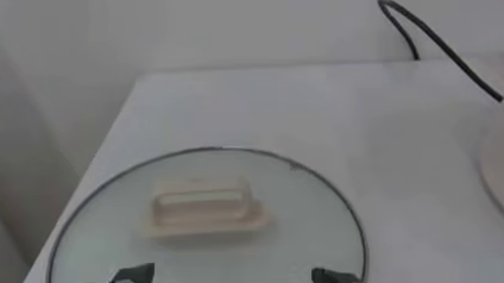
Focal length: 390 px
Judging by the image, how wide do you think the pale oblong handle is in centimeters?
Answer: 4.6 centimetres
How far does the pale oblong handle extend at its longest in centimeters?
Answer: 9.6 centimetres
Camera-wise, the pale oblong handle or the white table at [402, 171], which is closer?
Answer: the pale oblong handle
